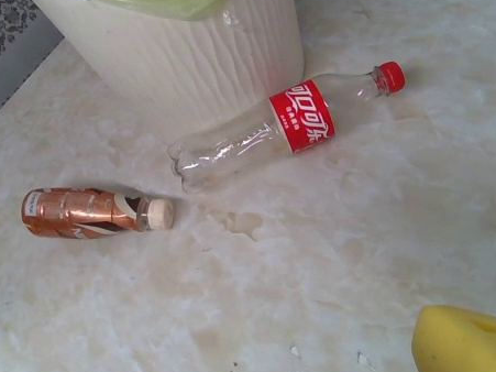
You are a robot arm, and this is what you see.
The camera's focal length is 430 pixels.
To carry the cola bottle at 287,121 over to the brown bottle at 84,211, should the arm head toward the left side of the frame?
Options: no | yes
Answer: yes
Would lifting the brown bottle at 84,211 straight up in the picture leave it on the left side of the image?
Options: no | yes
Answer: yes
